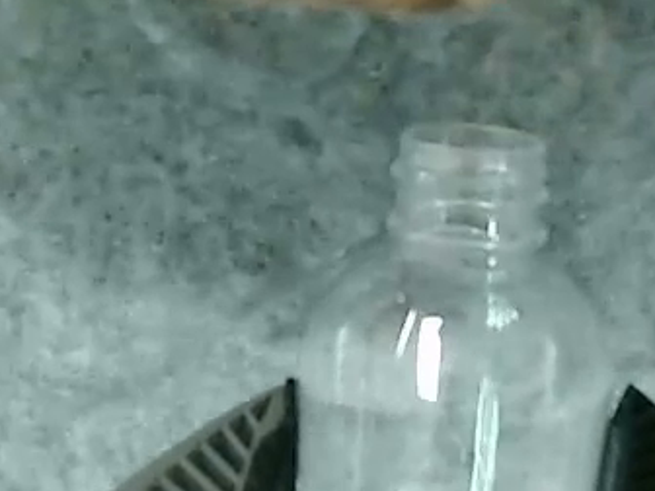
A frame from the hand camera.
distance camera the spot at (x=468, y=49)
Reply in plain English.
About 13.6 cm.
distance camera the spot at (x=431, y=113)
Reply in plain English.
About 14.1 cm.
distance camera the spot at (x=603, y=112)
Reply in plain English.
About 13.3 cm.
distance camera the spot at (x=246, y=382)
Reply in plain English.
About 16.6 cm.
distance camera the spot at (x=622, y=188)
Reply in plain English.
About 13.6 cm.
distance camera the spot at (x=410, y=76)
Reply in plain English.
About 14.0 cm.
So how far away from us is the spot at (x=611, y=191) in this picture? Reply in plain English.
13.7 cm.
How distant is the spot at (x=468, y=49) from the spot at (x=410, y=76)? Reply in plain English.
My estimate is 1.0 cm.
